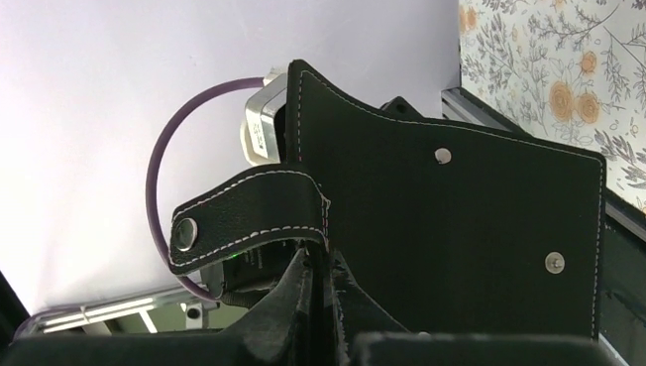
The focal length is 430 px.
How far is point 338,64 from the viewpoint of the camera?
2.394ft

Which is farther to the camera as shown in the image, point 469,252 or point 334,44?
point 334,44

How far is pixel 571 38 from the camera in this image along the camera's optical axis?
0.386m

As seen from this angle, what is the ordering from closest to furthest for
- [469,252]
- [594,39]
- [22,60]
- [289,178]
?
[289,178]
[469,252]
[594,39]
[22,60]

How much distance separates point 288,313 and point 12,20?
0.773 metres

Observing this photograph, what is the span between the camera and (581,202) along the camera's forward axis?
18.4 centimetres

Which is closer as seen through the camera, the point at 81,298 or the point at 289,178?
the point at 289,178

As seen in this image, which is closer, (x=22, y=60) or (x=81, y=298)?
(x=22, y=60)

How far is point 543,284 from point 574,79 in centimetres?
28.4

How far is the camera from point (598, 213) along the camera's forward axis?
0.184 meters

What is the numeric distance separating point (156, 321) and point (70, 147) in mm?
440

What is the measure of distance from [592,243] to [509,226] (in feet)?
0.121

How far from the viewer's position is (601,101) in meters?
0.363

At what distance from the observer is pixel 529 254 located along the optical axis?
7.23 inches

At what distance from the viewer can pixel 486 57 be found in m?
0.564

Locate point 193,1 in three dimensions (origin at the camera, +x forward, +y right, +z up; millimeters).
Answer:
(663, -197, 275)

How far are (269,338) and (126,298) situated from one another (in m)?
0.966

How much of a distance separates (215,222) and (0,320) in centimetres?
284.2

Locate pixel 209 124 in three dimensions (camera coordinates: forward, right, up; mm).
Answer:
(753, -198, 101)

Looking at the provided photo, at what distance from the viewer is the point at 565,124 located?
420 mm

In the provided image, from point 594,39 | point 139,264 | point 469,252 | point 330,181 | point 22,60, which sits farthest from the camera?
point 139,264

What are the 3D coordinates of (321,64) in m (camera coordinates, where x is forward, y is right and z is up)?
(0.727, -0.003, 0.196)

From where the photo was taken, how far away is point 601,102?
36.3cm
